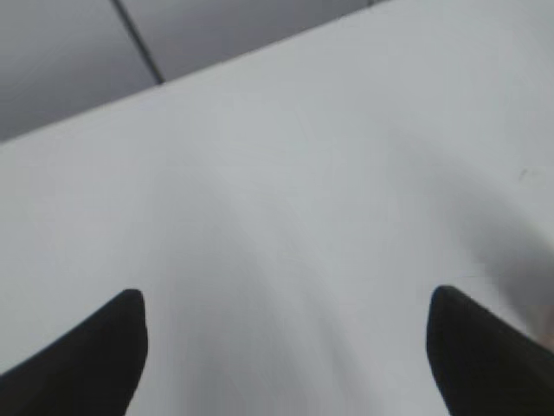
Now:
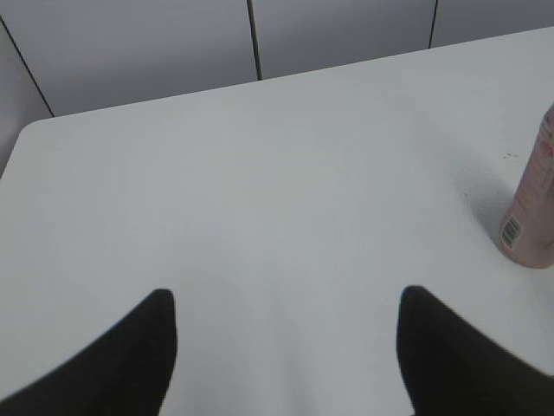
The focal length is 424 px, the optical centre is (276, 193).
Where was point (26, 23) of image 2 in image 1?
out of view
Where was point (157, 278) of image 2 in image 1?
out of view
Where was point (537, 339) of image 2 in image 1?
out of view
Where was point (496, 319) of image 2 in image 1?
out of view
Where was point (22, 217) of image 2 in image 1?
out of view
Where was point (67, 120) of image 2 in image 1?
out of view
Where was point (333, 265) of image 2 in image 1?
out of view
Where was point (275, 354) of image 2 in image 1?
out of view
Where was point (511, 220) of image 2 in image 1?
out of view
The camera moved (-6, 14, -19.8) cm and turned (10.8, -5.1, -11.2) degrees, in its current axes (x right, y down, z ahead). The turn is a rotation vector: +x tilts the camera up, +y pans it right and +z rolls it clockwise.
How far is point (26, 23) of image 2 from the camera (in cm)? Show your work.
In image 1: out of view, so can't triangulate
Estimated depth ≈ 64.9 cm
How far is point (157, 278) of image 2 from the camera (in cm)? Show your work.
In image 1: out of view, so can't triangulate
Estimated depth ≈ 43.6 cm
